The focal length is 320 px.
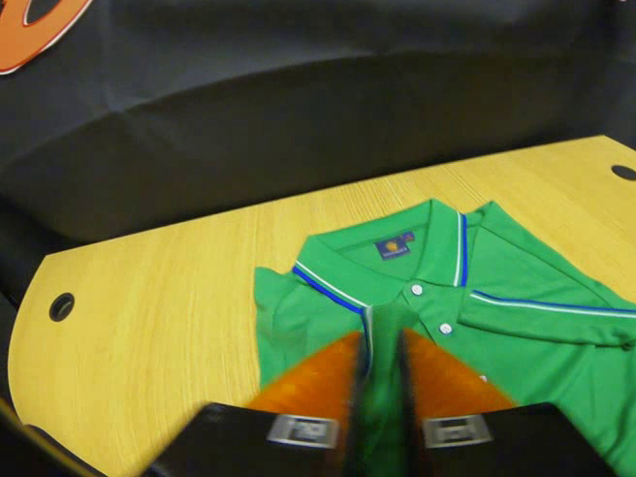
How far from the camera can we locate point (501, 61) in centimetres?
26.8

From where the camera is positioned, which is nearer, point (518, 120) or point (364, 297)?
point (364, 297)

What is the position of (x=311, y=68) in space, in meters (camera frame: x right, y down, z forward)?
(-0.015, -0.194, 0.272)

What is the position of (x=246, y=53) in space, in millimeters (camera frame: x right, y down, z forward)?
(-83, -204, 255)

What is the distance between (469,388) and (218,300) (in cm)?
21.8

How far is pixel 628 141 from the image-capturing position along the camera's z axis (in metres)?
0.350

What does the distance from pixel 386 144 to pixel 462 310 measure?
24.2 centimetres

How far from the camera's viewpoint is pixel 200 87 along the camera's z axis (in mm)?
273

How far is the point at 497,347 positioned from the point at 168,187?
1.263 feet

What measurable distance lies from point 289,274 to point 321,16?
0.283m

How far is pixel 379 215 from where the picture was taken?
31.3 centimetres

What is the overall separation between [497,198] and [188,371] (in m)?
0.350

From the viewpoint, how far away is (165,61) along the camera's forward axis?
24.9 centimetres

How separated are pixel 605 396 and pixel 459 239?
0.197 m

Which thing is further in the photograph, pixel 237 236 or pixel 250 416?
pixel 237 236

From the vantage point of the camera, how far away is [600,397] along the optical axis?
0.103 metres

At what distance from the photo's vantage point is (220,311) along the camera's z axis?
24.7 centimetres

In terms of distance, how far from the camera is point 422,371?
107 mm

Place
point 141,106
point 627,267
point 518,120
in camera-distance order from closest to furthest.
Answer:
1. point 627,267
2. point 141,106
3. point 518,120

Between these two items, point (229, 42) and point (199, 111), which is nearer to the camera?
point (229, 42)

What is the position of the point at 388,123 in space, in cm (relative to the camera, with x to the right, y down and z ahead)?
(7.7, -15.1, 32.9)

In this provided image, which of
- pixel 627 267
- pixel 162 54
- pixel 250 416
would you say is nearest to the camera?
pixel 250 416

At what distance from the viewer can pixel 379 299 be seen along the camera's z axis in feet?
0.747
